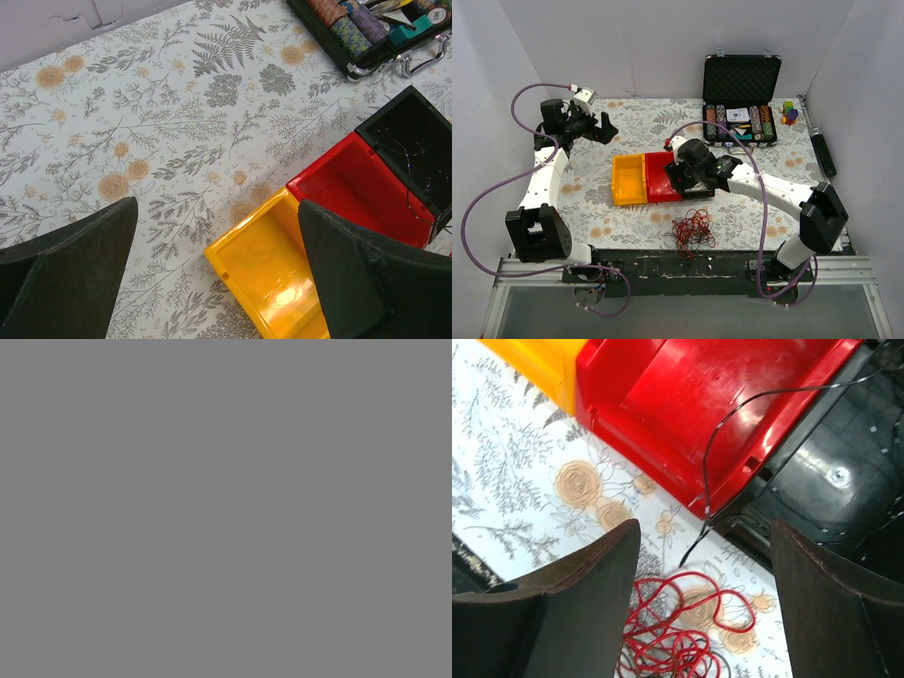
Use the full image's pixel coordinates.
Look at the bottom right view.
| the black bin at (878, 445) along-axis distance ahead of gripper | 4.1in |
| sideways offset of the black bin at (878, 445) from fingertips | 5.2in to the right |
